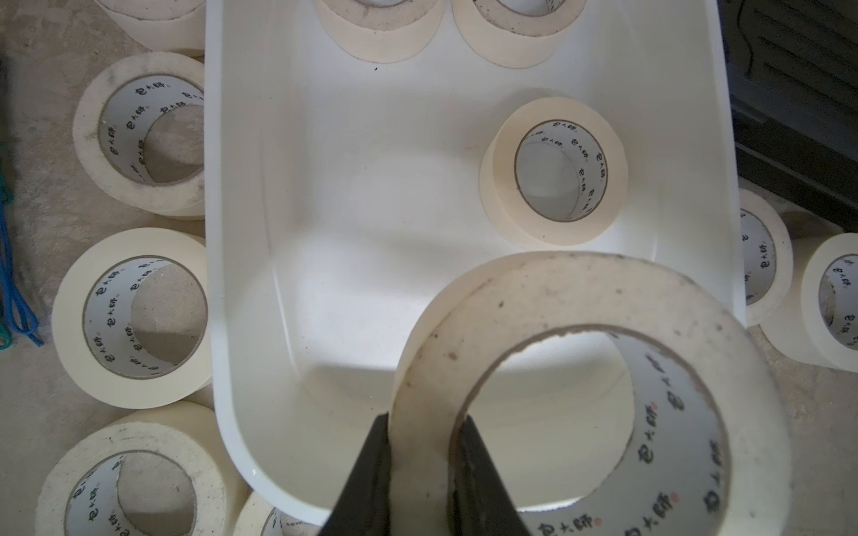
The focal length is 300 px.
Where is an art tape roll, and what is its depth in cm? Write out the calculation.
Pixel: (153, 82)
Edges: (138, 55), (138, 207)
Apparent span = 207 − 55 = 152 px
Real span ≈ 10.5 cm
Distance from the camera = focal length × real span ÷ apparent span = 300 × 10.5 ÷ 152 = 20.7 cm
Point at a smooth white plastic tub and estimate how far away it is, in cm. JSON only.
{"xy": [346, 222], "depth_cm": 25.8}
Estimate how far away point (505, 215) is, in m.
0.24
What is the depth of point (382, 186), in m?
0.26
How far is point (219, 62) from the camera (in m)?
0.17
